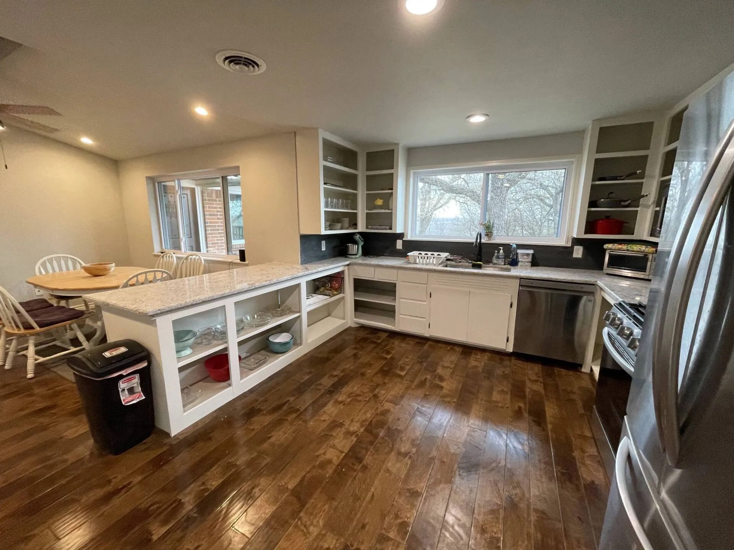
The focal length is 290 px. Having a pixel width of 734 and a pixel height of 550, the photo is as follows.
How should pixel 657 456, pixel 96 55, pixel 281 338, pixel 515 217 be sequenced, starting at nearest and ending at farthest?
pixel 657 456
pixel 96 55
pixel 281 338
pixel 515 217

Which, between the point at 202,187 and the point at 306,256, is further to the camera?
the point at 202,187

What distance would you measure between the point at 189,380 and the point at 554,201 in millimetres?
3855

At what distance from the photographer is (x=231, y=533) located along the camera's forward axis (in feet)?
4.13

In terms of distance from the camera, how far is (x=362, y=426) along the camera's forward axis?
192 centimetres

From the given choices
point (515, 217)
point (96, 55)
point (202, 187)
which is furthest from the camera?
point (202, 187)

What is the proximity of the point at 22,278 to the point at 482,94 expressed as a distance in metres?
5.63

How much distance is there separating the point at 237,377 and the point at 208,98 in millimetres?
2210

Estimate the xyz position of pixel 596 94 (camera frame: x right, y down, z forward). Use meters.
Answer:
(1.62, -1.28, 2.03)

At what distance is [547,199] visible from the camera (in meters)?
3.14

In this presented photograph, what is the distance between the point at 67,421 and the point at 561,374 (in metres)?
3.77

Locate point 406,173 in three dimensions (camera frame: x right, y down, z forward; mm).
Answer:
(504, -1280, 3629)

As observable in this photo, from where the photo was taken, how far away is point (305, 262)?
129 inches

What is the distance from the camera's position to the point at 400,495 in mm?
1440

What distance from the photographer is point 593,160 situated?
2570 mm

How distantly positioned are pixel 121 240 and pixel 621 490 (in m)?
6.03

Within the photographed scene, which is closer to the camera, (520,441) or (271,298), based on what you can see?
(520,441)

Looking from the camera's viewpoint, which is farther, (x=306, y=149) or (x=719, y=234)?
(x=306, y=149)

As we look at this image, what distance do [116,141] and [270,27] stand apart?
3515 millimetres

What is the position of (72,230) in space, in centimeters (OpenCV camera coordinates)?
(-414, -62, 405)

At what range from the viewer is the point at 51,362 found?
266 cm

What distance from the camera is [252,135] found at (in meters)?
3.18

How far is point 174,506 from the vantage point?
1374 mm
